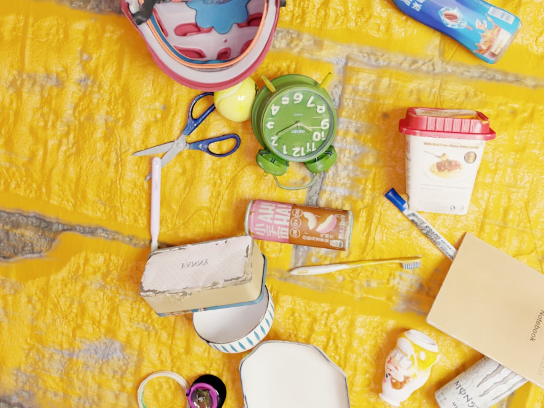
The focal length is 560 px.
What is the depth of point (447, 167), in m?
0.677
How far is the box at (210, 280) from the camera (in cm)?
79.3
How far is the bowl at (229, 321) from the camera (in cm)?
80.6
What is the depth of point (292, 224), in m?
0.764
